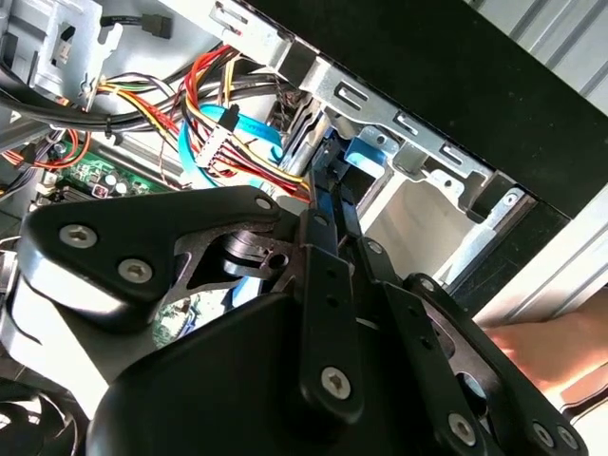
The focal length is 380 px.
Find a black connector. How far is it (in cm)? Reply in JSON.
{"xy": [155, 24], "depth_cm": 26.2}
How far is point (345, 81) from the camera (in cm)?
12.8
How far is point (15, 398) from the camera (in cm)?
32.7
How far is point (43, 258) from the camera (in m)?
0.064
